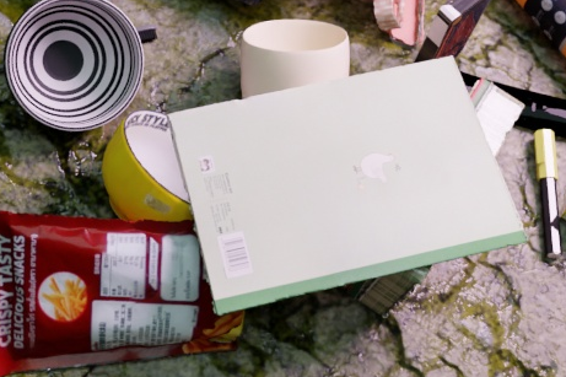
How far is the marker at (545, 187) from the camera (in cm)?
104.7
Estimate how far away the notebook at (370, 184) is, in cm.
90.7
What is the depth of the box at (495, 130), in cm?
97.4
